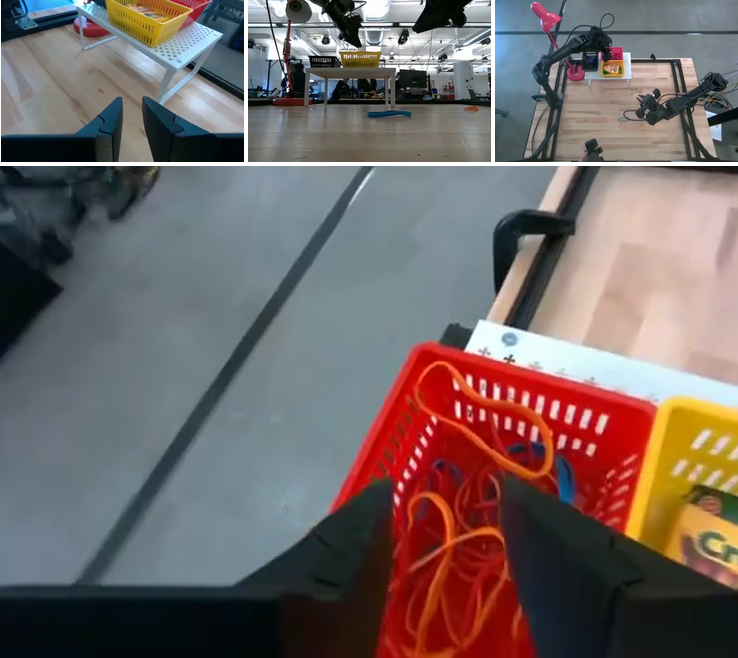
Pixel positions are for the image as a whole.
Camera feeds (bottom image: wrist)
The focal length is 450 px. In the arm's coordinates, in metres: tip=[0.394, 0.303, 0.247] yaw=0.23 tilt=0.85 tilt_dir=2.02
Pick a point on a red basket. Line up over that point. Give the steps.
Red basket: pixel (517, 460)
Going straight down, the gripper lands at: (492, 567)
Gap right in the picture ≈ 0.018 m
Gap up in the picture ≈ 0.049 m
Picture right, in the arm's axes = (cos(yaw), sin(yaw)) = (cos(0.23), sin(0.23)) = (0.974, 0.228)
Picture up, in the arm's axes = (-sin(yaw), cos(yaw)) = (-0.228, 0.974)
Move = gap right × picture right + gap up × picture up = 0.018 × (0.974, 0.228) + 0.049 × (-0.228, 0.974) = (0.006, 0.052) m
Target = tip + move = (0.394, 0.303) + (0.006, 0.052) = (0.400, 0.355) m
Length of the move = √(0.006² + 0.052²) = 0.052 m
Lined up before moving (within 0.02 m)? 0.052 ≥ 0.02, so no
